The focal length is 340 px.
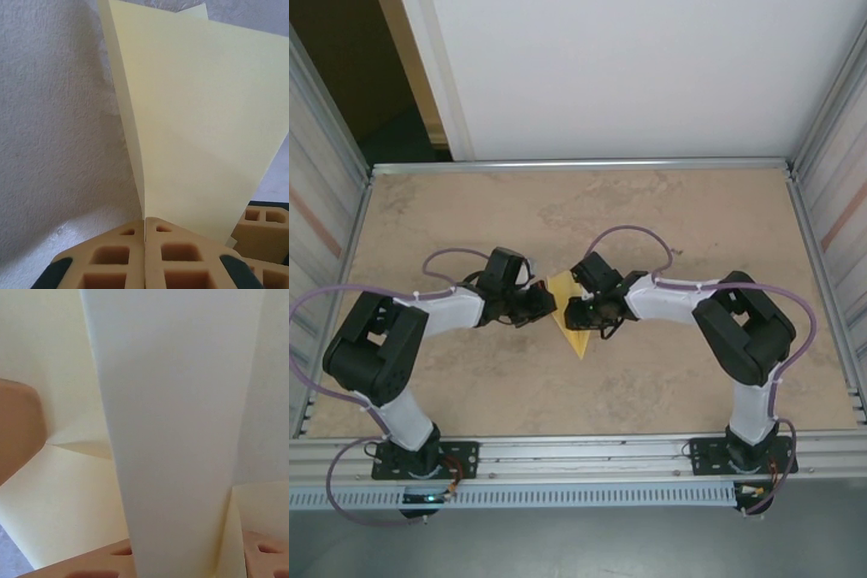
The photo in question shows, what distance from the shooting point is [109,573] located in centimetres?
7.3

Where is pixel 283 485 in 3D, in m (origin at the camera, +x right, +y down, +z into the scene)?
(0.036, 0.013, 0.083)

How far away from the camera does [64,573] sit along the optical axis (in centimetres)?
7.3

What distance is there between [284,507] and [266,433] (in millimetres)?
20

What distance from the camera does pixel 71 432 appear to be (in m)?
0.09

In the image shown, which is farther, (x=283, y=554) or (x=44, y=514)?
(x=44, y=514)

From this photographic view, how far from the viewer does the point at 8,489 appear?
10.1cm

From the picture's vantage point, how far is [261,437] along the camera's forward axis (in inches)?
3.32

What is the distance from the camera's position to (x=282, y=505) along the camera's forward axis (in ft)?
0.28

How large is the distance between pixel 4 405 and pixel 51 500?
1.14 inches

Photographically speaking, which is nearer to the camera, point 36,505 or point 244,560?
point 244,560

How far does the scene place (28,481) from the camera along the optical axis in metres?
0.10

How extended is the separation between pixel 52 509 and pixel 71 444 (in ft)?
0.06

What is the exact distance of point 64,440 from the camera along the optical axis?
88mm

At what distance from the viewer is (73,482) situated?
0.09 meters

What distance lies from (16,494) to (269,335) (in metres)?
0.08

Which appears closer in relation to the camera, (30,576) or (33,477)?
(30,576)

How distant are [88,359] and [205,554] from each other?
0.05 metres

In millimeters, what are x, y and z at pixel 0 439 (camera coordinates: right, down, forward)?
(-30, 1, 77)

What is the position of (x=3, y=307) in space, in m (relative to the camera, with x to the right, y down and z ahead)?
(-0.030, -0.028, 0.078)

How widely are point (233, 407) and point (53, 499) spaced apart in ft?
0.17
